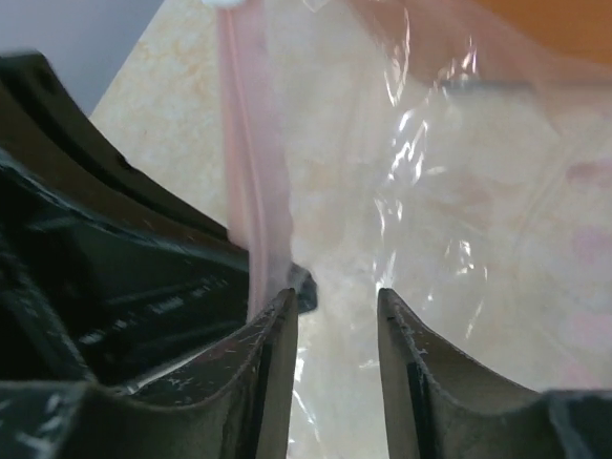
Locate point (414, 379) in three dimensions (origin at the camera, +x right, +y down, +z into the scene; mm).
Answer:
(21, 29, 86)

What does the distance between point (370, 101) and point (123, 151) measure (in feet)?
0.949

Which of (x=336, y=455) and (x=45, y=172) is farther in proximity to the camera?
(x=336, y=455)

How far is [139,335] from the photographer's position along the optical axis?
0.520 ft

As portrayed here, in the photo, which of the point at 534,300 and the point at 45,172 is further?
the point at 534,300

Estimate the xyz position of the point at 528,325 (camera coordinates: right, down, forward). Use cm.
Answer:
(13.9, 6.0, 26.9)

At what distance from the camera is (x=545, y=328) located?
264 mm

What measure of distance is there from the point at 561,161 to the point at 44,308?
291mm

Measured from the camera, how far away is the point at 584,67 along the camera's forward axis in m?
0.284

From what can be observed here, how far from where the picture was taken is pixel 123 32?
58.1cm

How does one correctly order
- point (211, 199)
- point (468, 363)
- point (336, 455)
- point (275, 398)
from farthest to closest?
1. point (211, 199)
2. point (336, 455)
3. point (275, 398)
4. point (468, 363)

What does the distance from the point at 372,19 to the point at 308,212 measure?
0.179 metres

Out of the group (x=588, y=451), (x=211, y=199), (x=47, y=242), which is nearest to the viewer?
(x=588, y=451)

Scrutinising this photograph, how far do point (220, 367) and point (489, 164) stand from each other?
0.274 metres

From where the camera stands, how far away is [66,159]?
13.5 cm

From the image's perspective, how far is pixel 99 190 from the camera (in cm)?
13.8

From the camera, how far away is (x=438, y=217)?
31.6 cm

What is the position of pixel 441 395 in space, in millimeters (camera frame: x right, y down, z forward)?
(20, 25, 66)

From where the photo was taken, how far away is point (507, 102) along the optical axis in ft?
1.022

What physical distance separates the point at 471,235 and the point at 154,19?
456 millimetres

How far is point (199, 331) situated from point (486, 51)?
290 mm

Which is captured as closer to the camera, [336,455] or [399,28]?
[336,455]

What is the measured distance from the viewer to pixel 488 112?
0.317 metres
